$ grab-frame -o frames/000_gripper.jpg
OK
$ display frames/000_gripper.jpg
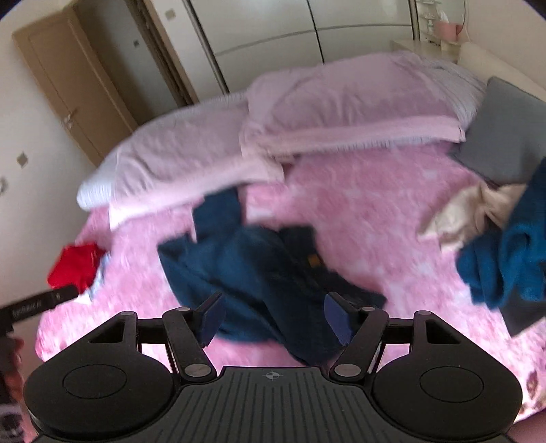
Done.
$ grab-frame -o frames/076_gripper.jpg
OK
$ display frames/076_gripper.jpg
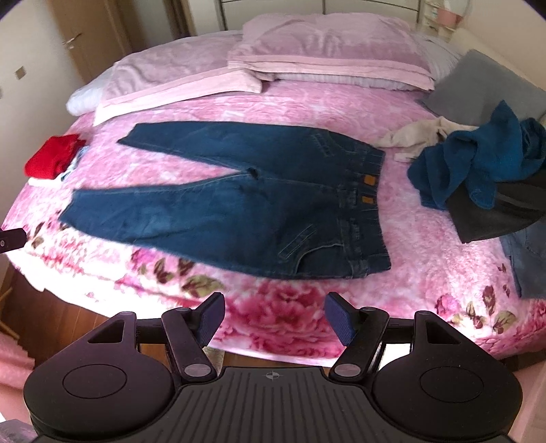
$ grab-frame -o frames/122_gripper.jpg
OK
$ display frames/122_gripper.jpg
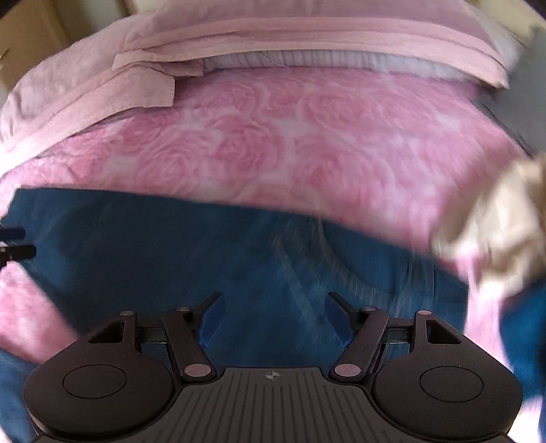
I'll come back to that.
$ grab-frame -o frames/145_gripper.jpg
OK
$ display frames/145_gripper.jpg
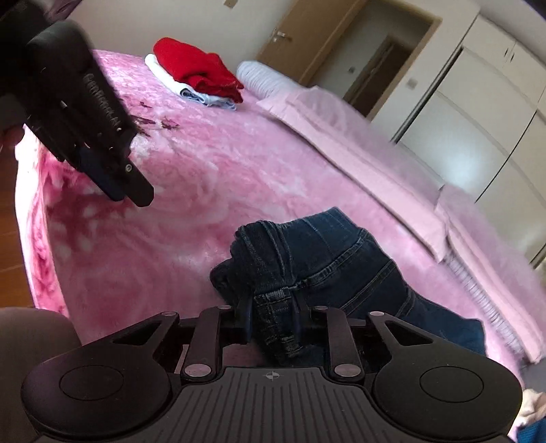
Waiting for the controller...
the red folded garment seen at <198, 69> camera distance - 48.7 centimeters
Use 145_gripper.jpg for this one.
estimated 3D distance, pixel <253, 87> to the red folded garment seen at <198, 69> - 50.9 centimeters
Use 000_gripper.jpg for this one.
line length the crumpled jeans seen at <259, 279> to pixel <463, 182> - 67.9 centimeters
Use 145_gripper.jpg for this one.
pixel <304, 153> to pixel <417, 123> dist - 187.1 centimeters
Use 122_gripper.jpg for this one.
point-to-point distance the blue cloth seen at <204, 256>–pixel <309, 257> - 9.0 centimeters
